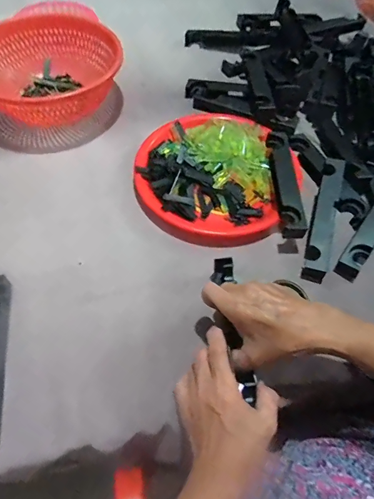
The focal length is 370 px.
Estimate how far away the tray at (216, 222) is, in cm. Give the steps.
Endpoints: (133, 180), (303, 180)
Actual size ~ 27.6 cm
Size in pixels = 303 - 133 = 170 px
Depth = focal length * actual size / size in pixels = 370 * 27.6 / 170 = 60.1 cm
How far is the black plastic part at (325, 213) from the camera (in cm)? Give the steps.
Endpoints: (334, 159), (313, 282)
Actual size ~ 18.3 cm
Size in pixels = sqrt((334 - 313)**2 + (282 - 159)**2) = 125 px
Depth = focal length * actual size / size in pixels = 370 * 18.3 / 125 = 54.2 cm
